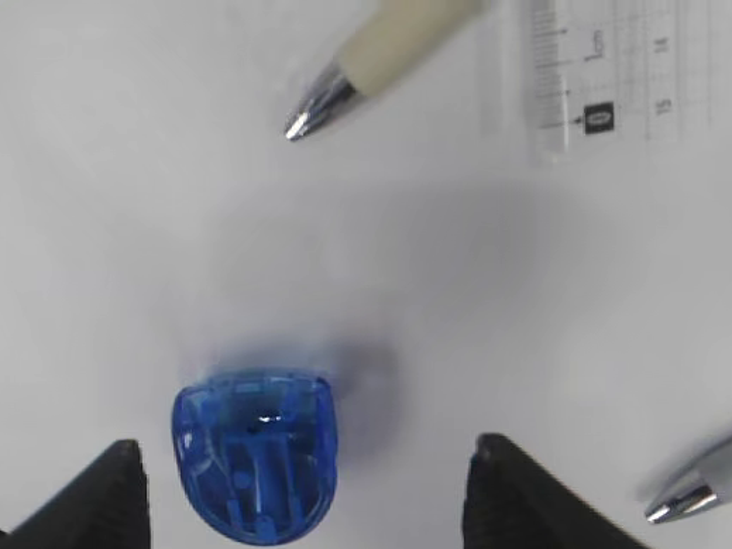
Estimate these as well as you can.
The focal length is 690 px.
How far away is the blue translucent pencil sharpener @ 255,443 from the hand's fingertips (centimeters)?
3.9 cm.
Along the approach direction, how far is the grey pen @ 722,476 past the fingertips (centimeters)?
2.9 cm.
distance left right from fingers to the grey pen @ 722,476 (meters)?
0.098 m right.
